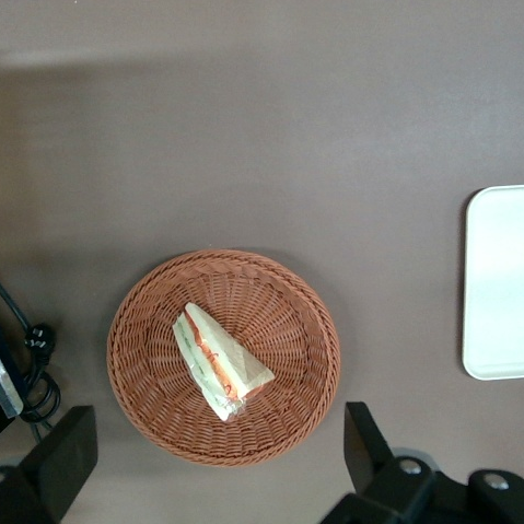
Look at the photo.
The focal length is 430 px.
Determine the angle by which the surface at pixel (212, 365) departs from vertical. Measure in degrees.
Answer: 46
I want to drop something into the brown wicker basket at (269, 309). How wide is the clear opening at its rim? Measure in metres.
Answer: 0.273
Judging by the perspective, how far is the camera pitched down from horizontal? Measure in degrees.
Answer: 79
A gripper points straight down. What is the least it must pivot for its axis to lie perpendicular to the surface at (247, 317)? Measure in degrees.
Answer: 2
